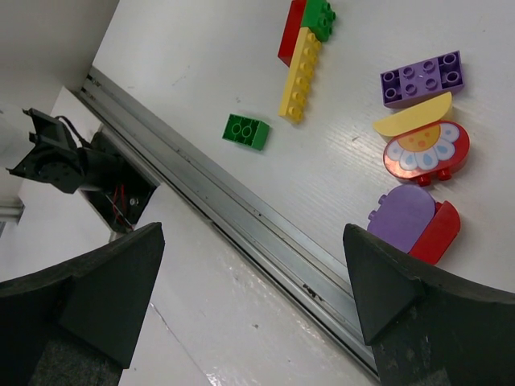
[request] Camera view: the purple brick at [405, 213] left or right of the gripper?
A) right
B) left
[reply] A
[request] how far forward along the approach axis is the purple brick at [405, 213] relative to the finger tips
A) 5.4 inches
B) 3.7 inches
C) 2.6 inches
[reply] C
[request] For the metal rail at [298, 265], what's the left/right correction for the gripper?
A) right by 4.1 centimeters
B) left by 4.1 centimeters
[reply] A
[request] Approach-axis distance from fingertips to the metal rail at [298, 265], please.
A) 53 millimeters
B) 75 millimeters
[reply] B
